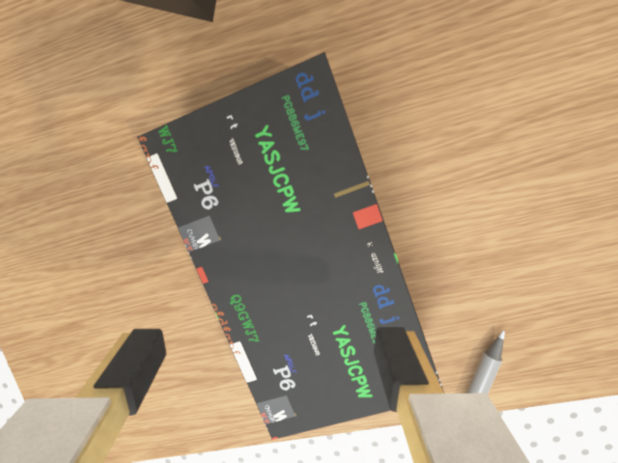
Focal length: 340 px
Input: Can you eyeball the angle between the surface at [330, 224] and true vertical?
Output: 90°
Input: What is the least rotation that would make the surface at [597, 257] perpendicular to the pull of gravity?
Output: 0°
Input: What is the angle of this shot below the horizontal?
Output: 77°
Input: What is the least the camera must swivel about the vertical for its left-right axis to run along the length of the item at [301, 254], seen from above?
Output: 69°
